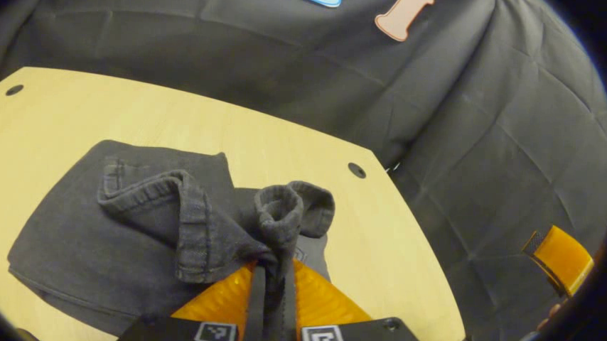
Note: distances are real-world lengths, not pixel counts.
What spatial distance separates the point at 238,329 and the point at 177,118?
1.536 feet

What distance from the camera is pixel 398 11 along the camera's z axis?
53.4 centimetres

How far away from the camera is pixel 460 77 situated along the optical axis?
2.009ft

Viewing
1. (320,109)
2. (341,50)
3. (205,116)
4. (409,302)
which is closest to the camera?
(409,302)

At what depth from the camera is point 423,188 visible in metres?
0.732

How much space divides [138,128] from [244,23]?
47.6 cm

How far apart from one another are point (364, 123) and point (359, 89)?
151 mm

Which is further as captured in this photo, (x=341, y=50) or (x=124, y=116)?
(x=341, y=50)

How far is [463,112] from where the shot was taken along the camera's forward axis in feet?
1.981

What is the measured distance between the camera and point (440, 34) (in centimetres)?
59.1

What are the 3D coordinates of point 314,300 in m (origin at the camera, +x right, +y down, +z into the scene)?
(0.007, 0.072, 0.094)

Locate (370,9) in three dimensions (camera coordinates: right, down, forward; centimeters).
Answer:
(23.3, -56.9, 52.3)

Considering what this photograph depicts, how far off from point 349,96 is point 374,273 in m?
0.620

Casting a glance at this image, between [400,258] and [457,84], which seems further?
[457,84]

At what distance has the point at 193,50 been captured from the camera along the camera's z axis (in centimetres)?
55.3

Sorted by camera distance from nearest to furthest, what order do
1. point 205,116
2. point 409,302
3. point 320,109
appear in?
point 409,302, point 205,116, point 320,109

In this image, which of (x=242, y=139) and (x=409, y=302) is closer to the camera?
(x=409, y=302)

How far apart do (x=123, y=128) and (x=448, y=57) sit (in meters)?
0.952

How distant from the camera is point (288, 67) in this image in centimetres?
64.3

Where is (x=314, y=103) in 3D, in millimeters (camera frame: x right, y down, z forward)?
(41, -254, 730)

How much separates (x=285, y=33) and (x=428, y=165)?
684 mm

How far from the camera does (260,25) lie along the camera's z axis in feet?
1.772

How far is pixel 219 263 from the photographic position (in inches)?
4.56
